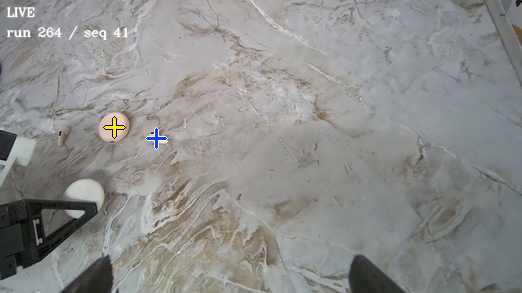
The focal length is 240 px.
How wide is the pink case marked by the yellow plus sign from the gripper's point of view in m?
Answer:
0.051
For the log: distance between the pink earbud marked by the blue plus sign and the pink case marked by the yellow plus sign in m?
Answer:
0.071
